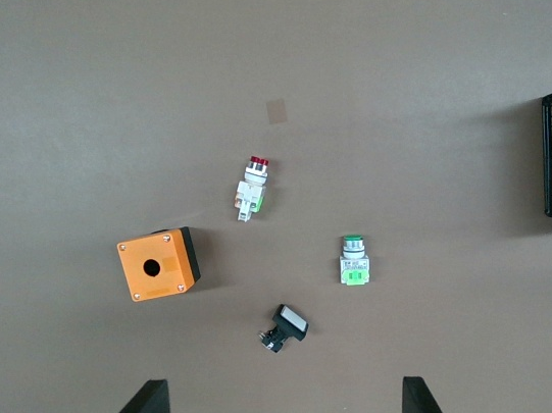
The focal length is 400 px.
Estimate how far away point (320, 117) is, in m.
0.517
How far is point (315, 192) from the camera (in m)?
0.534
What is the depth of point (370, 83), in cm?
50.9
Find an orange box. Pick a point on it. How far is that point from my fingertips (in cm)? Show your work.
Where the fingertips would meet: pixel (288, 387), depth ≈ 16.4 cm
Orange box: pixel (159, 259), depth ≈ 48.4 cm
Forward = object depth − fingertip depth = 48.4 − 16.4 = 32.0 cm
Right of the fingertips ≈ -17.8 cm
Down from the fingertips ≈ -3.6 cm
Total distance = √(forward² + right² + down²) = √(32.0² + (-17.8)² + (-3.6)²) = 36.8 cm
